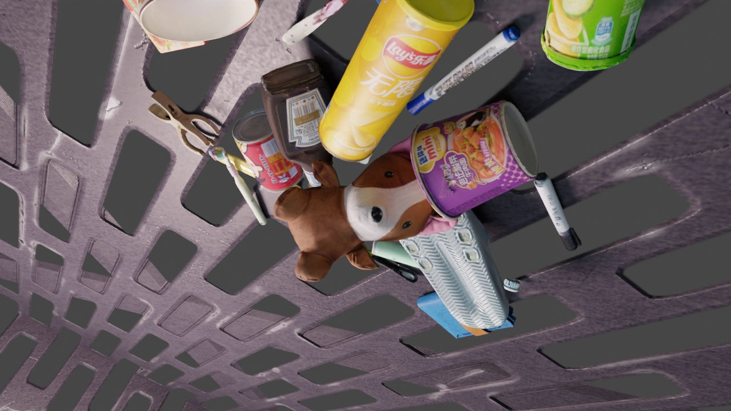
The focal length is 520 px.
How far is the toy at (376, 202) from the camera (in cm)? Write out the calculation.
Opposite edges: (273, 215), (410, 142)
Real span ≈ 17.9 cm
Span in the image = √((410 - 273)² + (215 - 142)²) = 155 px
Depth = focal length · real span / span in the image = 520 · 17.9 / 155 = 60.1 cm
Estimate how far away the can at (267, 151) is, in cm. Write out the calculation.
Opposite edges: (243, 116), (288, 188)
Real span ≈ 10.9 cm
Span in the image = √((288 - 243)² + (188 - 116)²) = 85 px
Depth = focal length · real span / span in the image = 520 · 10.9 / 85 = 66.7 cm
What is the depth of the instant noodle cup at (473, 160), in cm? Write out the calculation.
Opposite edges: (417, 179), (531, 136)
Real span ≈ 12.5 cm
Span in the image = √((531 - 417)² + (179 - 136)²) = 122 px
Depth = focal length · real span / span in the image = 520 · 12.5 / 122 = 53.3 cm
